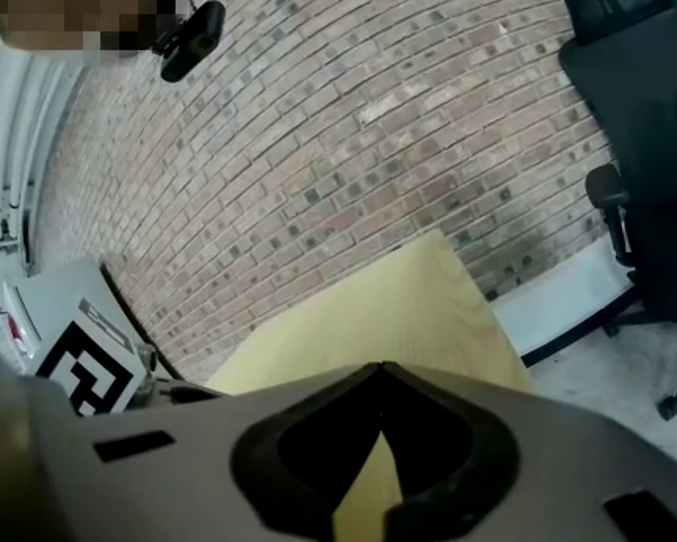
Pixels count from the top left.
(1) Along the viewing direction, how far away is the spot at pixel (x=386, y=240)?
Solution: 0.733 m
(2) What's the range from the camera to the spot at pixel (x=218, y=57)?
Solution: 0.620 m
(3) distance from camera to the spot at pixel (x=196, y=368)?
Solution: 1.257 m
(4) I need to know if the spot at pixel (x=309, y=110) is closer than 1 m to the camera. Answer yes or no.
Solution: Yes
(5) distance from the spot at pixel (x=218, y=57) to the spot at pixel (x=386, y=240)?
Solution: 0.896 m
